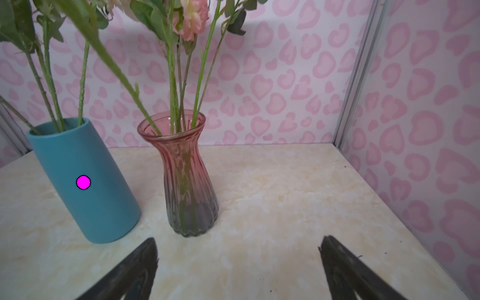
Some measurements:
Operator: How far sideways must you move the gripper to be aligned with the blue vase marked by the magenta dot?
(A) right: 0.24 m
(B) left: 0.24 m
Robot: (B) left: 0.24 m
